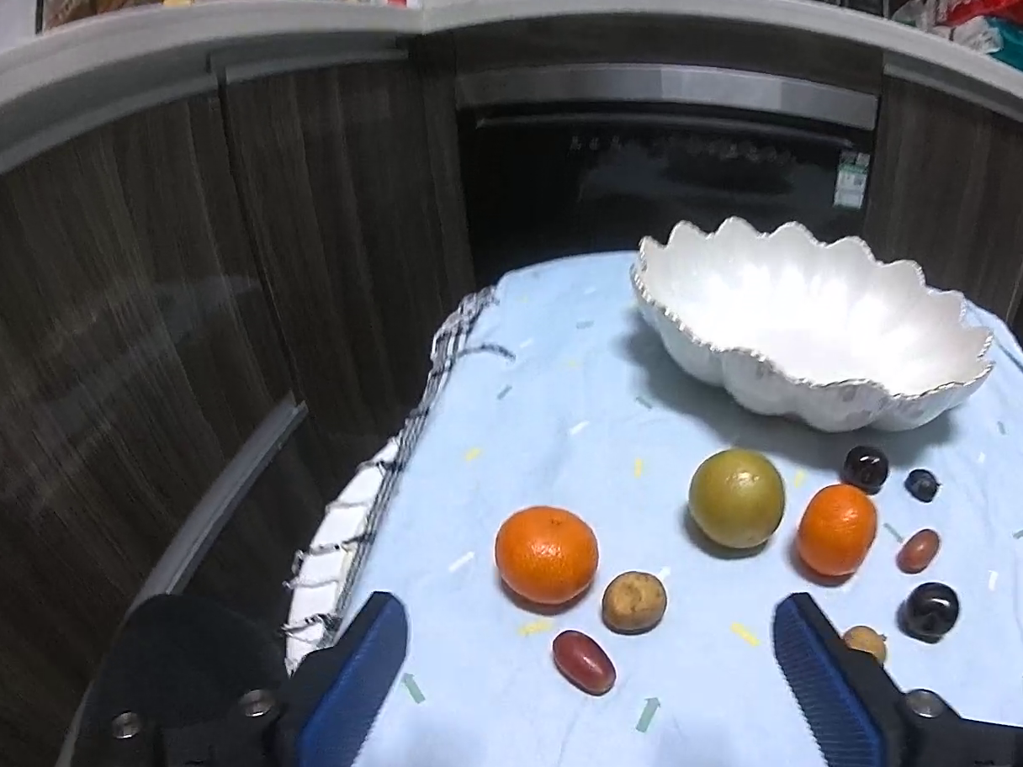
Is the orange seen at 546,552 more than 3 inches in width?
nope
Who's closer to the camera, the red date seen at 579,658 or the tan round fruit seen at 738,494?
the red date
